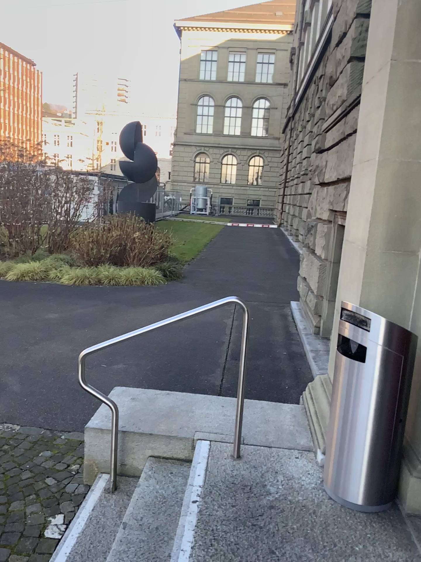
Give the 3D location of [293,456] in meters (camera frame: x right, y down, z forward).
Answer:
(0.51, 1.11, 2.84)

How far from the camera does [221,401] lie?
354 centimetres

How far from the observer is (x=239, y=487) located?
2498mm

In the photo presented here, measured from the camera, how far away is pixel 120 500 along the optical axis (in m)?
2.73

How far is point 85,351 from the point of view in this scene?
2.68 metres

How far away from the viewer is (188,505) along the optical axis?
230 cm

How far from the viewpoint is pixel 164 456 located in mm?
3004

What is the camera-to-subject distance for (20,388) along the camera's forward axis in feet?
14.6

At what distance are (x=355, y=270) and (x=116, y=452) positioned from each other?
1.91m

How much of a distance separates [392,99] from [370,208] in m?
0.59

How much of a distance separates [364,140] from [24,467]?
3071mm

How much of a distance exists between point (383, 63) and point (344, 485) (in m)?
2.25

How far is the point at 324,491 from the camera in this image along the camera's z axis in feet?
8.20

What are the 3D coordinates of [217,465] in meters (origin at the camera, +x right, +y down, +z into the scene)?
(0.04, 1.10, 2.69)

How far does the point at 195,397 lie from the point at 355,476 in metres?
1.49

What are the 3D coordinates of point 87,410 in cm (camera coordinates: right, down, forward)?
(-107, 119, 409)

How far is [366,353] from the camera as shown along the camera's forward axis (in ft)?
7.40

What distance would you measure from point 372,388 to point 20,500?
2220 mm
